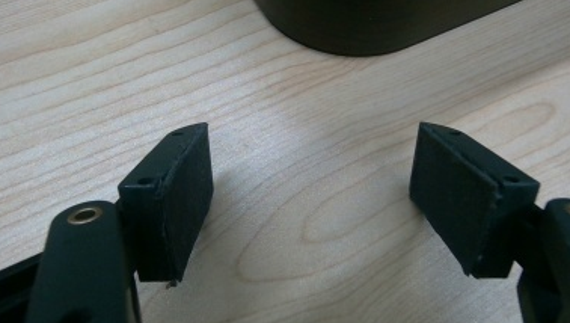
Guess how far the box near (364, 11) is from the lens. about 107 mm
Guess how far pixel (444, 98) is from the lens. about 119 mm
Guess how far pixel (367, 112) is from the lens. about 116 mm
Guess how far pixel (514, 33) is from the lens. about 133 mm
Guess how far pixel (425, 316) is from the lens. about 89 mm
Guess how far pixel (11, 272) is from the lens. about 58 mm
